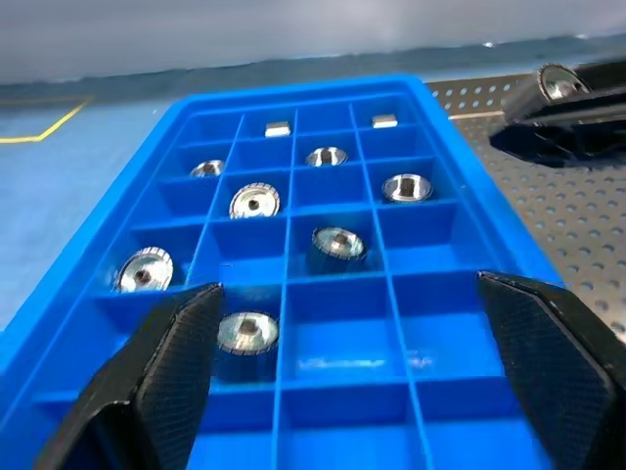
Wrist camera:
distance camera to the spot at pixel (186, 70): 24.8 in
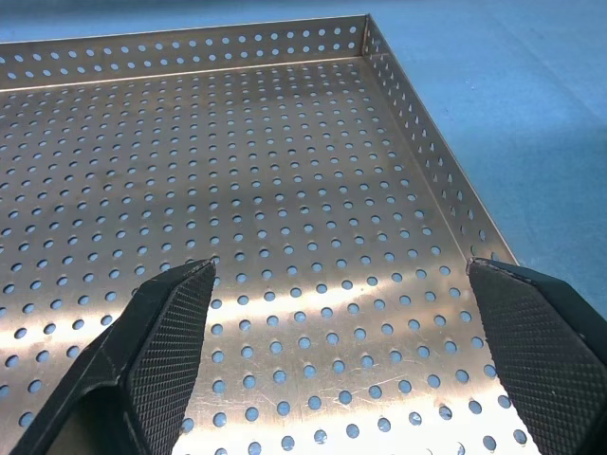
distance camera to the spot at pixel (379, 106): 13.0 in
